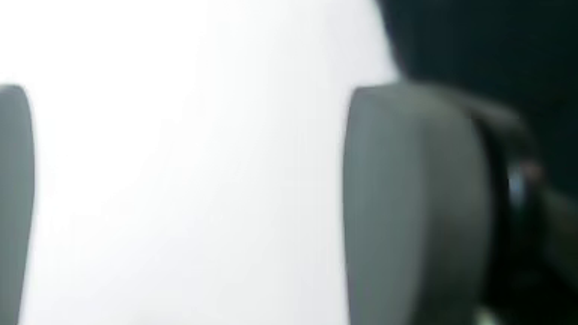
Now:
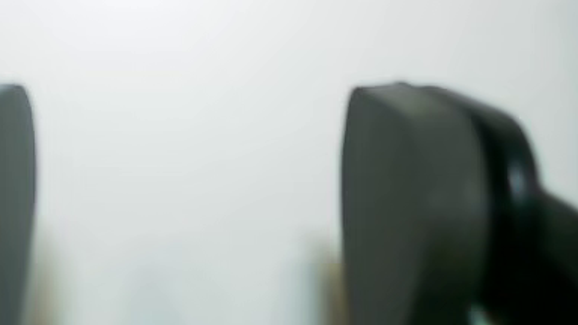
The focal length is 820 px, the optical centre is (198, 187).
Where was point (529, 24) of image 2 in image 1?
[99, 243]
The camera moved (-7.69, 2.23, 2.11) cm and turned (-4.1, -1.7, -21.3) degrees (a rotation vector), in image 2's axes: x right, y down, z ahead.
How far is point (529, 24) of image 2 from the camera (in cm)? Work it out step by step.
Match in image 1: (99, 243)
Lens distortion: small
Without the rotation = (99, 243) rotated by (4.1, 1.7, 21.3) degrees = (120, 150)
Shift in x = 120 - 529 = -409 px
Pixels from centre = 120 - 198 = -78 px
Depth = (focal length · move right - pixels from centre · move ahead) / shift = (820 · (-7.69) - (-78) · 2.11) / (-409) = (-6305.8 - (-164.58)) / (-409) = -6141.22 / (-409) = 15.0 cm
